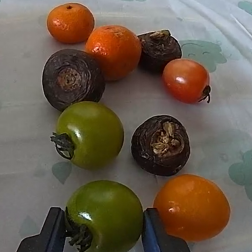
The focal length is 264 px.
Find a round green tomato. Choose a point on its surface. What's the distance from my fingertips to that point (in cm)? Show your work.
Where the fingertips would meet: pixel (103, 216), depth ≈ 13.1 cm
Round green tomato: pixel (106, 219), depth ≈ 10.8 cm
Ahead = object depth - fingertip depth = 10.8 - 13.1 = -2.3 cm
Right of the fingertips ≈ 0.1 cm
Down from the fingertips ≈ -0.5 cm
Total distance = √(ahead² + right² + down²) = √((-2.3)² + 0.1² + (-0.5)²) = 2.4 cm
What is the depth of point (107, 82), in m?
0.187
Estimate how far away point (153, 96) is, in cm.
18.5
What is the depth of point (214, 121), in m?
0.179
